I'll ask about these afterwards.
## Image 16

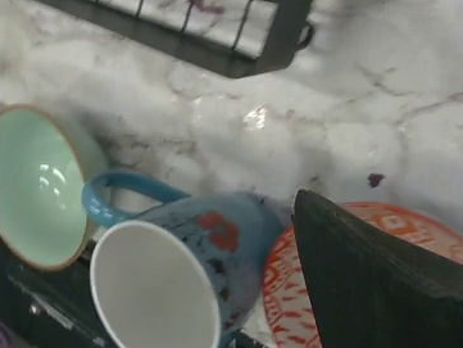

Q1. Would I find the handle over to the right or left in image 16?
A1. left

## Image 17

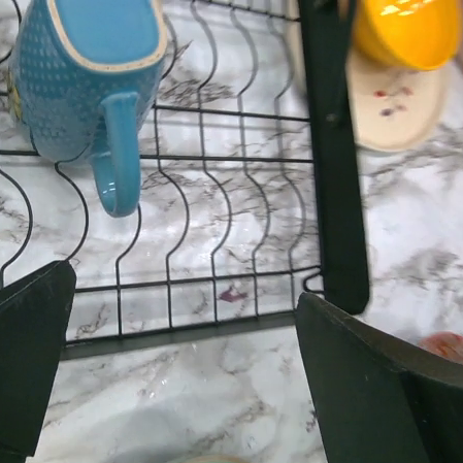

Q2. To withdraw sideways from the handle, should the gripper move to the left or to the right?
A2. right

